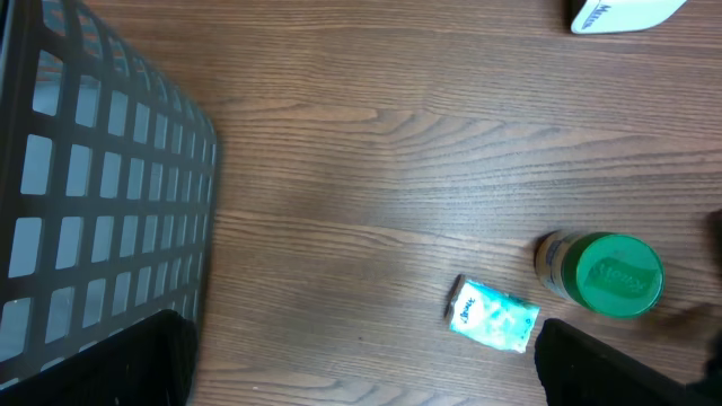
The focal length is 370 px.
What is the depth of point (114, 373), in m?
0.07
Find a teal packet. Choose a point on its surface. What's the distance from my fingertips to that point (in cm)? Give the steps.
Where the fingertips would meet: pixel (359, 333), depth ~ 9.5 cm
Teal packet: pixel (492, 317), depth ~ 34.3 cm
Ahead = object depth - fingertip depth = 34.3 - 9.5 = 24.8 cm
Right of the fingertips ~ 12.3 cm
Down from the fingertips ~ 7.3 cm
Straight-line distance = sqrt(ahead**2 + right**2 + down**2) = sqrt(24.8**2 + 12.3**2 + 7.3**2) = 28.6 cm
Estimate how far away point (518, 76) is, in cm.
37.5
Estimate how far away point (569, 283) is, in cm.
29.4
